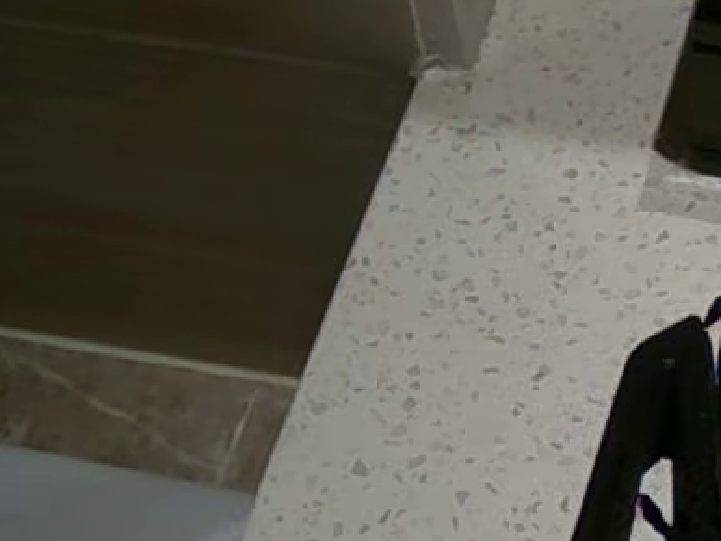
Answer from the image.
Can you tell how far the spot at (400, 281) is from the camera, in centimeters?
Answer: 39.4 cm
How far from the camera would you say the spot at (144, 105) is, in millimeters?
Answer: 505 mm
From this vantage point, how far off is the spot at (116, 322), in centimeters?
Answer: 69.1 cm
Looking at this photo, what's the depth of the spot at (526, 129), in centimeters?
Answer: 41.9 cm
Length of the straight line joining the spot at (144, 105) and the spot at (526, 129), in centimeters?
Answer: 16.3 cm
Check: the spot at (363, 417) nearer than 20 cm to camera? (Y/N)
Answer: N
